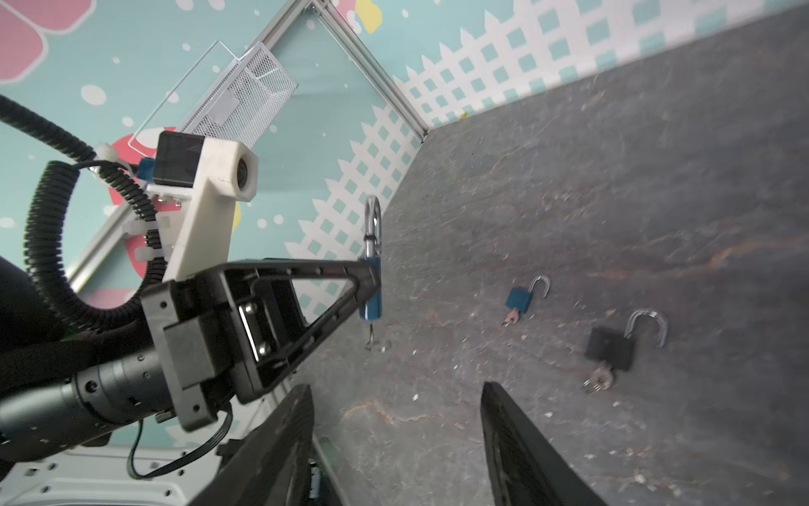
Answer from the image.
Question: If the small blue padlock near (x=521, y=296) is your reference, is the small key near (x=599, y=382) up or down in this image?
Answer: down

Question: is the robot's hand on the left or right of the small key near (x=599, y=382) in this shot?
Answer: left

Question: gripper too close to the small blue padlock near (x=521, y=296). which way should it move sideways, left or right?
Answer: left

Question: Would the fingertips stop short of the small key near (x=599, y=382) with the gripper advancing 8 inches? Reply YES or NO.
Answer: NO

